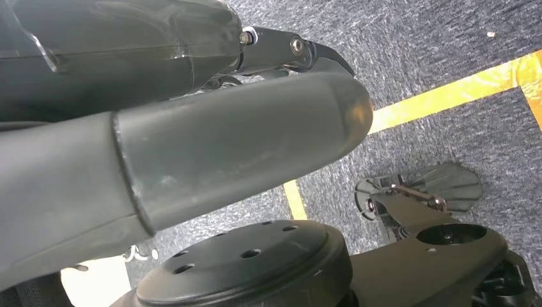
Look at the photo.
- camera to the spot at (365, 228) distance pls
[1] 19.2 centimetres
[2] 10.6 centimetres
[3] 63.2 centimetres
[4] 34.8 centimetres
- 3
- What's the z-distance of the spot at (529, 78) from the camera?
[1] 43.6 centimetres
[2] 83.9 centimetres
[3] 22.7 centimetres
- 1
- Depth to the spot at (401, 50), please.
[1] 54.2 centimetres
[2] 32.2 centimetres
- 1
